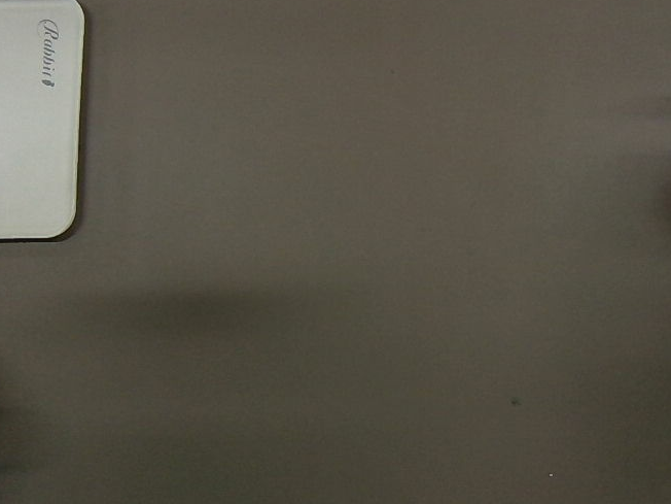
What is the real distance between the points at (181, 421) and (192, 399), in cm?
2.9
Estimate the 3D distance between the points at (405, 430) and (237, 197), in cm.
34.5
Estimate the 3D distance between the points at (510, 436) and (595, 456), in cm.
10.2
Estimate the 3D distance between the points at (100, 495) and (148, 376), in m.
0.143
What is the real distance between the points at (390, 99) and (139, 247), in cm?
35.6
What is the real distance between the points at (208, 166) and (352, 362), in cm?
29.8
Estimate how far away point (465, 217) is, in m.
0.859
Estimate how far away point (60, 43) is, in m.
0.877
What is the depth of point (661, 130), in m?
0.874
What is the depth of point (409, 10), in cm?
88.8
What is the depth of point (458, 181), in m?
0.868
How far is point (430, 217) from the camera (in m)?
0.860
